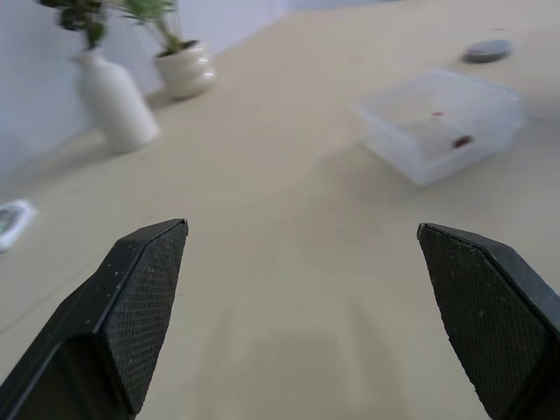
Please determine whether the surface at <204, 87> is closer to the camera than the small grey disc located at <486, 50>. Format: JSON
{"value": false}

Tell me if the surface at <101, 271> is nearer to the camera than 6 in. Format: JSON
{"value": true}

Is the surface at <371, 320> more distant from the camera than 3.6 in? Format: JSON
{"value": true}

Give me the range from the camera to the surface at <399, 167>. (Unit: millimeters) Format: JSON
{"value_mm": 314}

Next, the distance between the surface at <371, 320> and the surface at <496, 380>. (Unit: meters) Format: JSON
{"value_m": 0.144}

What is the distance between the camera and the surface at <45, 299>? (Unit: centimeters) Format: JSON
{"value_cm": 31.9}

